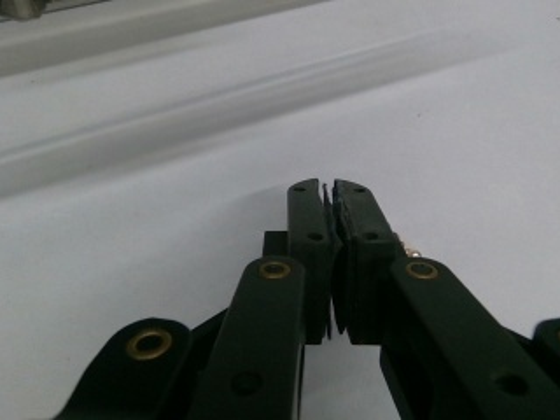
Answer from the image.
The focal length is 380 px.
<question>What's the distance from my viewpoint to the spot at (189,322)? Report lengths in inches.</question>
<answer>4.2 inches.</answer>
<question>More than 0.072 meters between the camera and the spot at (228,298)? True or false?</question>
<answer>True.</answer>
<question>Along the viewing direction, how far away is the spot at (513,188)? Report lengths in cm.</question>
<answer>12.5 centimeters.</answer>
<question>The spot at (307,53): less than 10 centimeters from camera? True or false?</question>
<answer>False.</answer>
